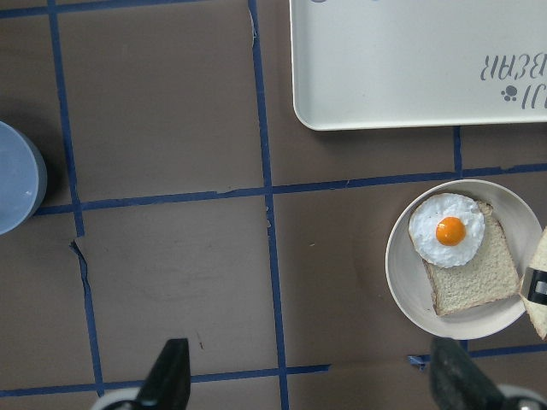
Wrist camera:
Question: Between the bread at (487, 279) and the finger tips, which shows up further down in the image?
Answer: the finger tips

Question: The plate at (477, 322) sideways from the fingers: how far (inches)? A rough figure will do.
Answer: right: 9 in

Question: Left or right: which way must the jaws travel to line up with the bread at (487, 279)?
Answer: right

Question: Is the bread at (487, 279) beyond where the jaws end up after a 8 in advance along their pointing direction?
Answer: yes

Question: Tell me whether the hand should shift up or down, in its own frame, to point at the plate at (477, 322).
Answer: down

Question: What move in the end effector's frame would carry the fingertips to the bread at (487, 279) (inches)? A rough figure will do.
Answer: right: 10 in, down: 3 in, forward: 13 in

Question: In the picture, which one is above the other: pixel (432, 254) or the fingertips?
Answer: pixel (432, 254)

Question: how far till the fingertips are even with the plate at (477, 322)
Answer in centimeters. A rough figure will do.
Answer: 33 cm

